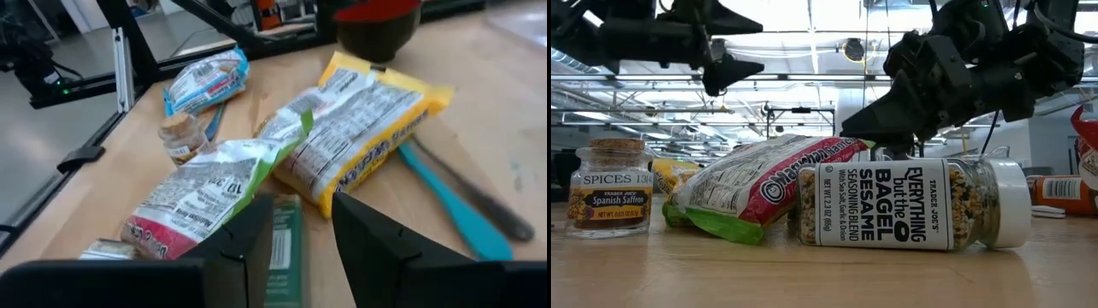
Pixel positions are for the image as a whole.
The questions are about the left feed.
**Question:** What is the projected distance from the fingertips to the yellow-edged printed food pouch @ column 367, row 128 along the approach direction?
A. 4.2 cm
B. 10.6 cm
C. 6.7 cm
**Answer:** B

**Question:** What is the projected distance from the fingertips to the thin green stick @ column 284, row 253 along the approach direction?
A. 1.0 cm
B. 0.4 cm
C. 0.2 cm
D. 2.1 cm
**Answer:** D

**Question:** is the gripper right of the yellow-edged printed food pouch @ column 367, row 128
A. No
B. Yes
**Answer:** A

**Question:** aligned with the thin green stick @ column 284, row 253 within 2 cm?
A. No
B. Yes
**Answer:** A

